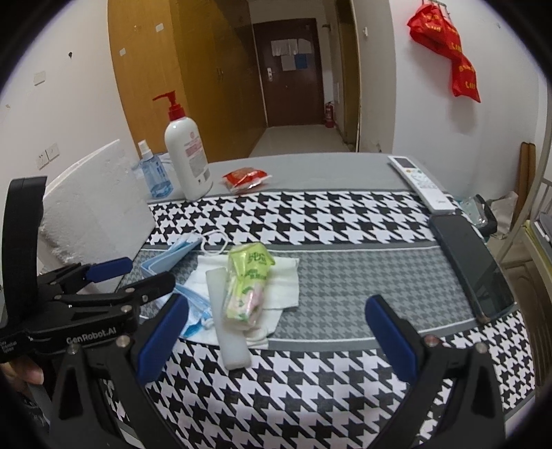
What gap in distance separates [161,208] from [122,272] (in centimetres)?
20.3

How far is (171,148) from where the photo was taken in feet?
0.94

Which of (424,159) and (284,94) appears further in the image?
(284,94)

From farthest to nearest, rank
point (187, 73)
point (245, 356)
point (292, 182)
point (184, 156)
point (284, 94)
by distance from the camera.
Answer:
point (284, 94) > point (187, 73) > point (292, 182) > point (184, 156) > point (245, 356)

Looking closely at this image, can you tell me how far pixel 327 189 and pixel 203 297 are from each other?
0.24 meters

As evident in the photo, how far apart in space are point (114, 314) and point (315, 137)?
310.9cm

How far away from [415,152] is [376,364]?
1.33 m

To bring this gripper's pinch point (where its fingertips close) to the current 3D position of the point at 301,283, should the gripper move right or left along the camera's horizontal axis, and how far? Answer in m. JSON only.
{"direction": "right", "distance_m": 0.024}

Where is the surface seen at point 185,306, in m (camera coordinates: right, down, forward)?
(-0.050, 0.039, 0.104)

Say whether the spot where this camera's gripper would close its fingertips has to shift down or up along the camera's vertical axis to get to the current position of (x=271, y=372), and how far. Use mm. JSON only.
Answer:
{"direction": "down", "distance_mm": 74}

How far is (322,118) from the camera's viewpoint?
324.8 cm

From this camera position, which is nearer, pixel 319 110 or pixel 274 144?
pixel 274 144

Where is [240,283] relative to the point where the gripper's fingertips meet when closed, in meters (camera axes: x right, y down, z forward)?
(-0.031, 0.003, 0.038)

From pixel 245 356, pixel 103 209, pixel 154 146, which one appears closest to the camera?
pixel 245 356

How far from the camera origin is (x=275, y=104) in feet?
10.43

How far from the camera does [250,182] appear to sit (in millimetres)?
339

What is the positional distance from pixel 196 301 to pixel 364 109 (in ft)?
6.26

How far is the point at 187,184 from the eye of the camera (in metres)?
0.33

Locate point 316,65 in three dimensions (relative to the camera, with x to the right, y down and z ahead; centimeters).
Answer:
(66.2, -277.8, 259.8)

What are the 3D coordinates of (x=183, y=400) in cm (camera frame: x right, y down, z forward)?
(-7.9, 14.0, 12.5)

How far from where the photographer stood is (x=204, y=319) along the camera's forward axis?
178mm

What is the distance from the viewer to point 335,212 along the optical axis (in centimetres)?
28.1

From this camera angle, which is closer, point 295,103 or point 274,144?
point 274,144

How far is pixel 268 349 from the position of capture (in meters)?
0.16

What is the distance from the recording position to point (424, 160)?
103.7 centimetres

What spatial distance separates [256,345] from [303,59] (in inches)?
150.95

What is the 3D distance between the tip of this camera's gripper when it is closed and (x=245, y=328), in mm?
50
